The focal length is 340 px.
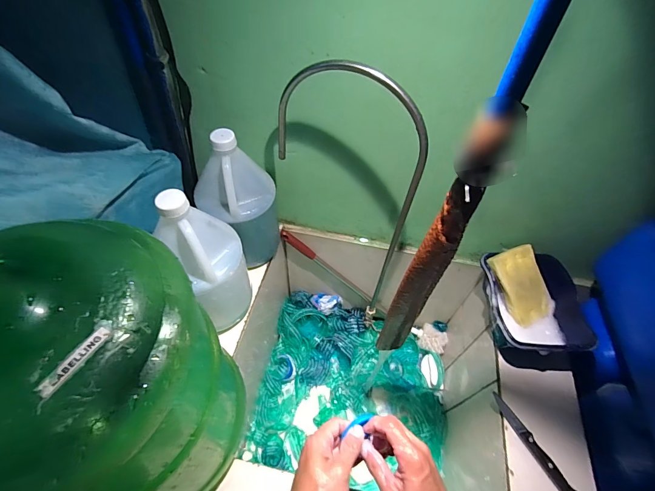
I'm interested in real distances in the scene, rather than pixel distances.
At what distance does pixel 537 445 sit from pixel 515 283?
0.272 m

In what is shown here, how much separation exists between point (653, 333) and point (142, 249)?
0.715 meters

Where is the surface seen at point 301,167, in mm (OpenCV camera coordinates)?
(-53, -155, 680)

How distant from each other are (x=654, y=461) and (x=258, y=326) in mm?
825

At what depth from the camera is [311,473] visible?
354 mm

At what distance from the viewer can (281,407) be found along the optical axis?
89.2cm

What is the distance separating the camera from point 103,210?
45.1 cm

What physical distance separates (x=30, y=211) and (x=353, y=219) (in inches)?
21.53

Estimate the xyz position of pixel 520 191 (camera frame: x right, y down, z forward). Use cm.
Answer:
(37.3, -10.4, 66.1)

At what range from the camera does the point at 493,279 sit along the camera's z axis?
657 millimetres

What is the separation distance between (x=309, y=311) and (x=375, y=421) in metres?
0.566

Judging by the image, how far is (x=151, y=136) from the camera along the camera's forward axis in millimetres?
670

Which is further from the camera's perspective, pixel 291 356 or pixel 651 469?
pixel 291 356

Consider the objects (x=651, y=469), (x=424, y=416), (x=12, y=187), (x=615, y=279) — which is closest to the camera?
(x=12, y=187)

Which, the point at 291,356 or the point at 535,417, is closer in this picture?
the point at 535,417

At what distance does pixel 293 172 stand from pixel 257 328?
1.603 feet

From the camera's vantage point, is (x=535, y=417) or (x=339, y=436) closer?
(x=339, y=436)

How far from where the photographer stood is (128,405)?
0.235 m

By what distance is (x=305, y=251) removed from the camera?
0.833 meters

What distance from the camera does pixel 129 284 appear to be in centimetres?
27.0

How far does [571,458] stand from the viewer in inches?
21.36

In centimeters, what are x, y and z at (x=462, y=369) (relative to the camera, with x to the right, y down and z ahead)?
(37.0, 34.0, 93.5)

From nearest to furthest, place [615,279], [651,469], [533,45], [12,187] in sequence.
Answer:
[533,45]
[12,187]
[651,469]
[615,279]
